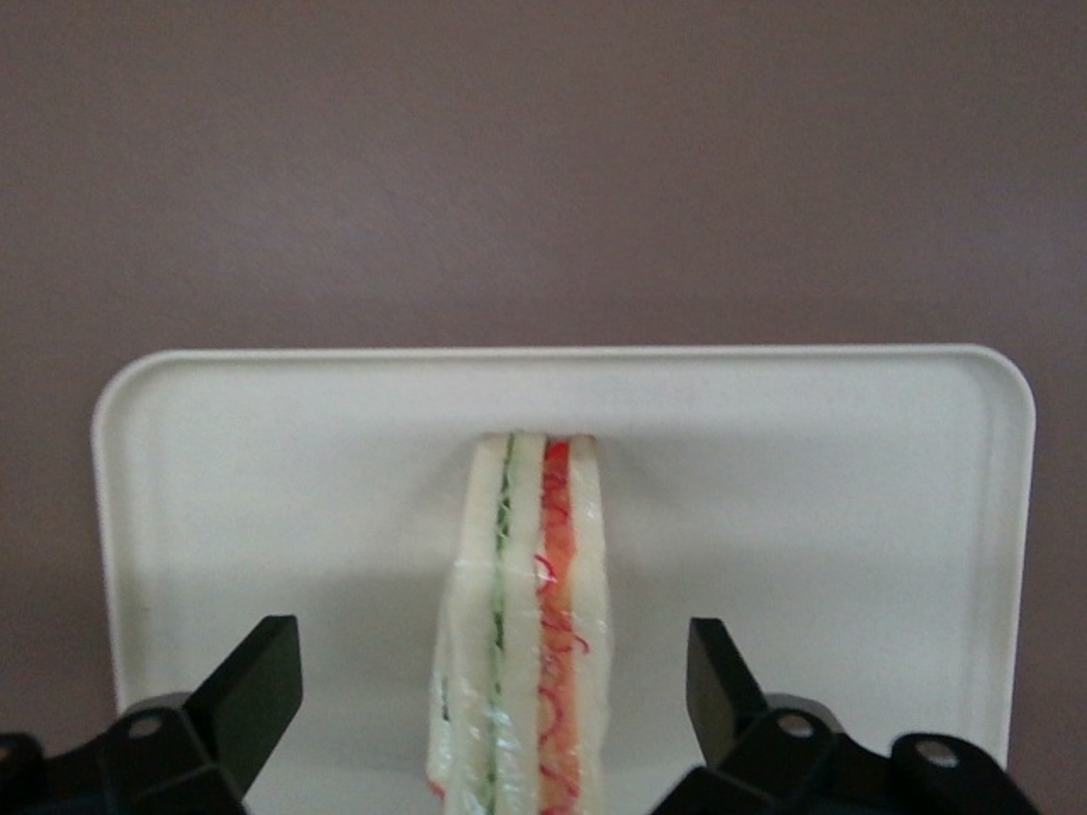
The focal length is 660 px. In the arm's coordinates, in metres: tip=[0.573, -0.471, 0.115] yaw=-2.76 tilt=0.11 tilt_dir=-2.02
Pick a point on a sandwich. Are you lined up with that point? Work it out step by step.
Sandwich: at (523, 630)
Where the gripper would land: (497, 570)
Gap right in the picture ≈ 0.008 m
Gap up in the picture ≈ -0.017 m
Picture right, in the arm's axes = (cos(yaw), sin(yaw)) = (cos(-2.76), sin(-2.76)) = (-0.928, -0.372)
Picture up, in the arm's axes = (-sin(yaw), cos(yaw)) = (0.372, -0.928)
Move = gap right * picture right + gap up * picture up = 0.008 * (-0.928, -0.372) + (-0.017) * (0.372, -0.928) = (-0.014, 0.013) m
New position = tip + move = (0.573, -0.471) + (-0.014, 0.013) = (0.559, -0.458) m
Length of the move = sqrt((-0.014)^2 + 0.013^2) = 0.019 m
Lined up (within 0.02 m)? 0.019 < 0.02, so yes
